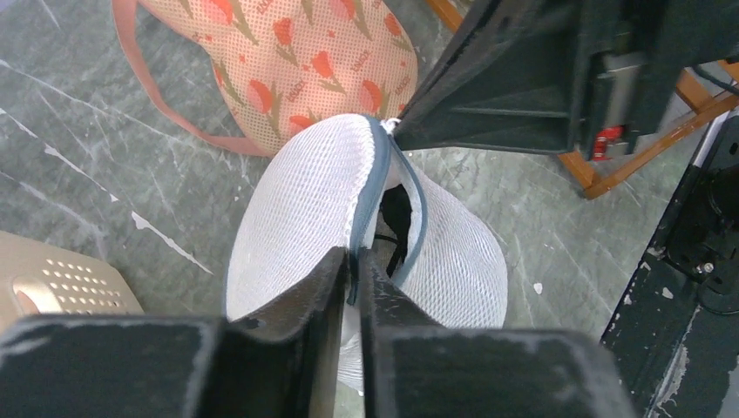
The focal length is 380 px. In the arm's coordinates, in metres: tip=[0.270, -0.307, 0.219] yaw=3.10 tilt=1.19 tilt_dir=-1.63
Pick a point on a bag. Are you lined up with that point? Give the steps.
Bag: at (314, 57)
Where the gripper would land if lowered straight down: (351, 297)
Offset right in the image ≈ -0.038 m
Offset up in the image ≈ 0.204 m
Image right, in the arm's axes = (cos(yaw), sin(yaw)) = (cos(3.10), sin(3.10)) = (-0.999, 0.042)
Image up, in the arm's axes = (-sin(yaw), cos(yaw)) = (-0.042, -0.999)
Move = offset right · image right + offset up · image up = -0.038 · (-0.999, 0.042) + 0.204 · (-0.042, -0.999) = (0.029, -0.205) m
Target = tip + move = (0.270, -0.307) + (0.029, -0.205) = (0.299, -0.512) m
Length of the move = √(0.029² + (-0.205)²) = 0.207 m
Lined up (within 0.02 m)? 0.207 ≥ 0.02, so no
